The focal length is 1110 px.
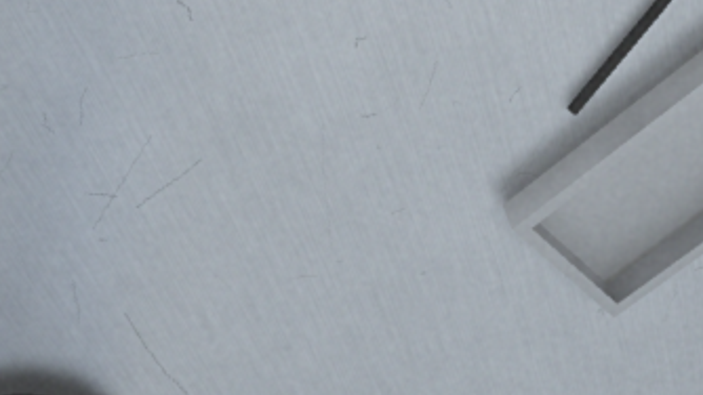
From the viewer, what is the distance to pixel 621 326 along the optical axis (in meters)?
0.54

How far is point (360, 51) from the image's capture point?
42.4cm

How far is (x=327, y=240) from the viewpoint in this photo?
1.569 ft

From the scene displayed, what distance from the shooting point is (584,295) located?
1.702ft

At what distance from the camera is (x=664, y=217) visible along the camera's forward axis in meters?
0.49

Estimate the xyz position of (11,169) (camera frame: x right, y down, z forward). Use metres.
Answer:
(-0.131, -0.011, 0.436)

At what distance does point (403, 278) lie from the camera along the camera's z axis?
497 millimetres

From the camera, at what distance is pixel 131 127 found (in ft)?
1.41

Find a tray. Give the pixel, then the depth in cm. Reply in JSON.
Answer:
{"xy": [676, 171], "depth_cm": 47.7}

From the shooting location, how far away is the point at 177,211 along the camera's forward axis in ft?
1.50
